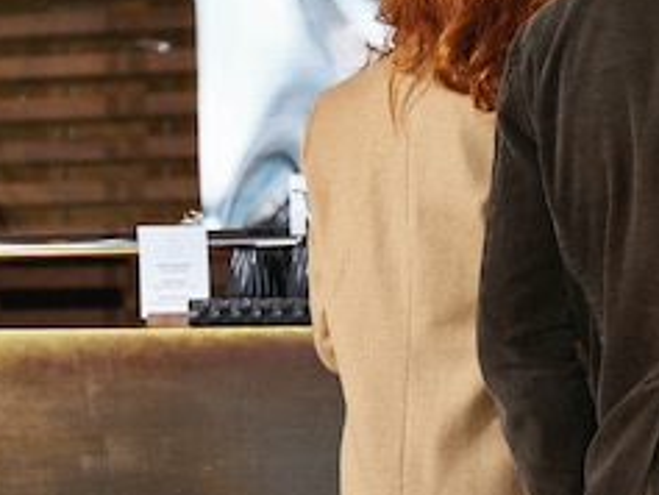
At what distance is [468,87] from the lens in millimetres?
2326

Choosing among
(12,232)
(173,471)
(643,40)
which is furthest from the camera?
(12,232)

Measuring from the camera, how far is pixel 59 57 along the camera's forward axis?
167 inches

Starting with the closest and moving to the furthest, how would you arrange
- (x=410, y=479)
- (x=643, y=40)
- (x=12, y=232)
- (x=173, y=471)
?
1. (x=643, y=40)
2. (x=410, y=479)
3. (x=173, y=471)
4. (x=12, y=232)

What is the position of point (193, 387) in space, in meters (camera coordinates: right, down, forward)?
(-0.21, 0.21, 3.32)

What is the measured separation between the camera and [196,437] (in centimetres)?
333

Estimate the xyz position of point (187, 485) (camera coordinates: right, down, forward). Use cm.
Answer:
(-21, 36, 335)

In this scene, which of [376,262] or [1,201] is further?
[1,201]

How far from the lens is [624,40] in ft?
6.41

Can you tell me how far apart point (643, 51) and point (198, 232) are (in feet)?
5.60

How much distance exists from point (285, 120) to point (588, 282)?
75.5 inches

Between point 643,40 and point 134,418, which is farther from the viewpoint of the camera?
point 134,418

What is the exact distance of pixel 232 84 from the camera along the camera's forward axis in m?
3.97

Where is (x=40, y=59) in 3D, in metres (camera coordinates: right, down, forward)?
(-0.56, -0.37, 4.26)

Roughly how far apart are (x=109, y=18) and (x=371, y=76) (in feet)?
6.01

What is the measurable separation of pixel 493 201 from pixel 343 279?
333mm

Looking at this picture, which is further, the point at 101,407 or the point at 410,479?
the point at 101,407

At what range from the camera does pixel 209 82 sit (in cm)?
401

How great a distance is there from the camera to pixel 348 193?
240 centimetres

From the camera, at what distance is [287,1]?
395 centimetres

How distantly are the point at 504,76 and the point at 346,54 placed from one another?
1.76 meters

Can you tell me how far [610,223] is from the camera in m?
1.97

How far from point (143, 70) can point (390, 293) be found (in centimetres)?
187
